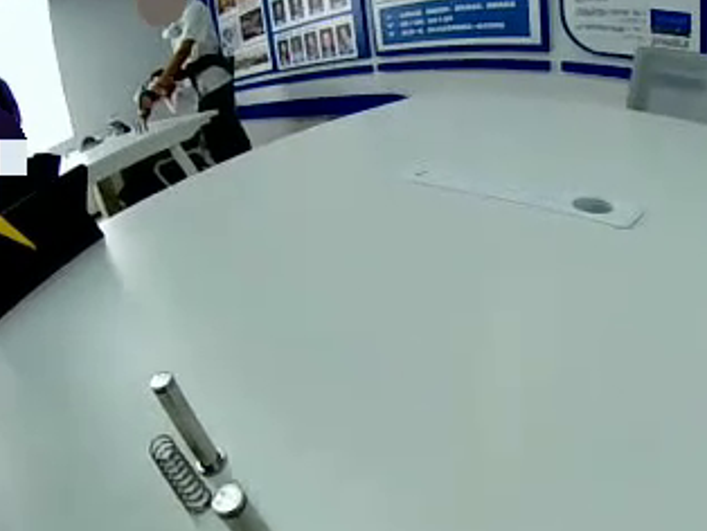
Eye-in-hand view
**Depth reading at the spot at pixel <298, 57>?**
345.0 cm

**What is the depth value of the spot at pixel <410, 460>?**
19.9 cm

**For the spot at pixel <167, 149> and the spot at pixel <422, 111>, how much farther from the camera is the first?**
135.6 cm

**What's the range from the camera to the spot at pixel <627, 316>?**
25.5 cm

